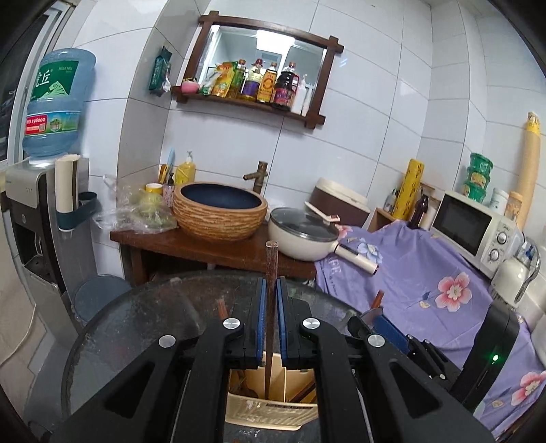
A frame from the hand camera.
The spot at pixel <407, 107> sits thirty-seven inches from the camera.
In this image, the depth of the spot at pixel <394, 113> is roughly thirty-eight inches.
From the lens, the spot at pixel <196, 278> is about twenty-two inches away.
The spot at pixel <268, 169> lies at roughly forty-one inches from the camera.
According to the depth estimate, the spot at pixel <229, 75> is thirty inches from the camera.
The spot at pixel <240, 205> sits thirty-seven inches from the camera.
